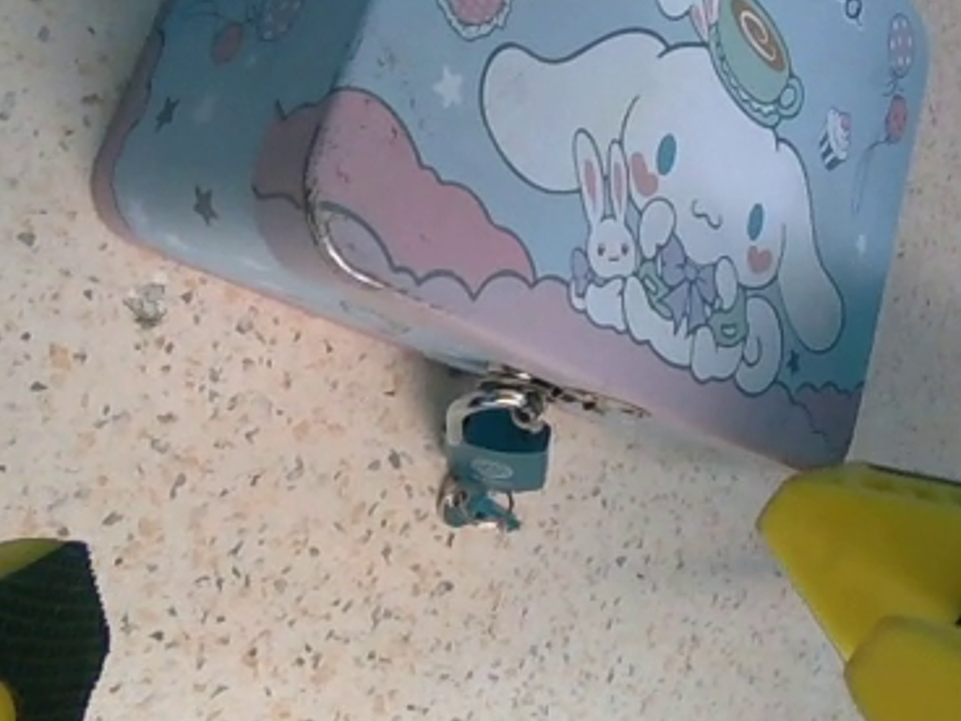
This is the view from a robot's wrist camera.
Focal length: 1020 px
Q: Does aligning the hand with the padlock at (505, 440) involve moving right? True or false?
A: false
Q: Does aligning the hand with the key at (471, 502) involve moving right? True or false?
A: false
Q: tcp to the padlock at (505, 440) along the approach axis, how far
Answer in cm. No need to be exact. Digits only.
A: 12
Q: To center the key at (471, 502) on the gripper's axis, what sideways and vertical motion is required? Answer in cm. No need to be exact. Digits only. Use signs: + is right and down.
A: (-3, 10)
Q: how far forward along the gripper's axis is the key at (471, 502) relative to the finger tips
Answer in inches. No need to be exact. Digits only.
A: 5
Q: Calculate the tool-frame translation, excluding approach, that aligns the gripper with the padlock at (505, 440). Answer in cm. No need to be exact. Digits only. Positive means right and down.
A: (-2, 8)
